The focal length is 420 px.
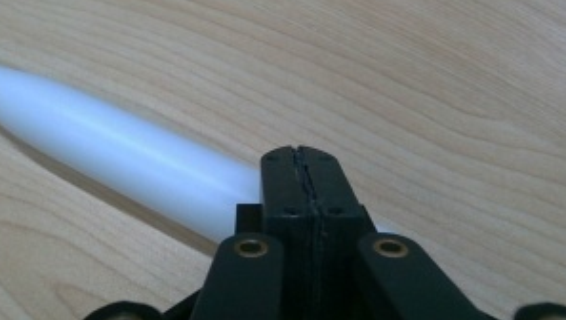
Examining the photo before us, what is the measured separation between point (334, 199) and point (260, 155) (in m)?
0.068

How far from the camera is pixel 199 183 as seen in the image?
10.5 centimetres

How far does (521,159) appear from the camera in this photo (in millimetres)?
154

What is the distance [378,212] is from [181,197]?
0.068 m

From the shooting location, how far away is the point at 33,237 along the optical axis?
0.130 m

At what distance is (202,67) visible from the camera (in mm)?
163

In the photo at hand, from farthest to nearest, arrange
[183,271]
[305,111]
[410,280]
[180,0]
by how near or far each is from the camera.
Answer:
[180,0] > [305,111] > [183,271] > [410,280]

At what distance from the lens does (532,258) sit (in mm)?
138

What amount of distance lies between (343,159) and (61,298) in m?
0.102

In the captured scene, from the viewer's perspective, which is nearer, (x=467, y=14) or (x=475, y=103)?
(x=475, y=103)

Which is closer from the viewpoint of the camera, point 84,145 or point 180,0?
point 84,145

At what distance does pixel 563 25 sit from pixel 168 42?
0.169 meters

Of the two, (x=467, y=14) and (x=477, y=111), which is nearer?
(x=477, y=111)

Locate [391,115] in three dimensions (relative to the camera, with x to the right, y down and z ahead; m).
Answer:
(0.041, -0.017, 0.158)

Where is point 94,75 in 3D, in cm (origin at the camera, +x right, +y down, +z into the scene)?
(-7.4, -3.3, 15.8)

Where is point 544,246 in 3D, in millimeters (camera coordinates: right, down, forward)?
(85, 28, 140)

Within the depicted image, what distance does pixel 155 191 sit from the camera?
0.127 metres

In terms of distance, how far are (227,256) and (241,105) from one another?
0.095 m

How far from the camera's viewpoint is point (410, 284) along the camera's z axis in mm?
63

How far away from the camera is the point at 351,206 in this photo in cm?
8.1

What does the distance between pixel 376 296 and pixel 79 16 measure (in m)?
0.168

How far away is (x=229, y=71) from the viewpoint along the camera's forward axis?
6.40 inches

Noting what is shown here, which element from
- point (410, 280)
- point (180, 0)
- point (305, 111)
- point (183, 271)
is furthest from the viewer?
point (180, 0)
